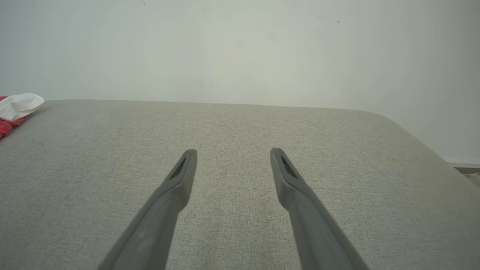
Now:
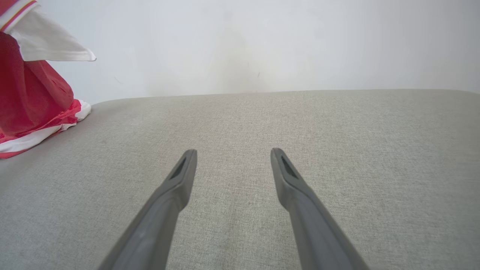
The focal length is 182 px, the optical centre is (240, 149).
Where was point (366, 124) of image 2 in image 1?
[285, 135]
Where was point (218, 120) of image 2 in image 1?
[163, 127]
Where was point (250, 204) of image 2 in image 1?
hidden
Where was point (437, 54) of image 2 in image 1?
[353, 82]
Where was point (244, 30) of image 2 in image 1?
[197, 45]
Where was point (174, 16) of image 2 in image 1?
[128, 23]
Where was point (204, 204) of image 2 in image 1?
[139, 201]
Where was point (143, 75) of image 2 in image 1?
[91, 77]
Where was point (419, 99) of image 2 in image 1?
[331, 117]
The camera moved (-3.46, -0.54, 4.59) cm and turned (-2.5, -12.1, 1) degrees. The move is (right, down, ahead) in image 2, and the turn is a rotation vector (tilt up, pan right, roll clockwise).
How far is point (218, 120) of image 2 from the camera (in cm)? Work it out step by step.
In image 1: (163, 127)
Lens distortion: small
With the camera's turn undone = (163, 127) rotated by (2.5, 12.1, -1) degrees = (204, 121)
Parallax in x = 204 − 218 = -14 px
Pixels from centre = 204 − 240 = -36 px
Depth = (focal length × move right − pixels from centre × move ahead) / parallax = (182 × (-3.46) − (-36) × 4.59) / (-14) = (-629.72 − (-165.24)) / (-14) = -464.48 / (-14) = 33.2 cm
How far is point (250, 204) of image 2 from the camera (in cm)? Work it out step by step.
In image 1: hidden, so can't triangulate
Depth ≈ 19.0 cm
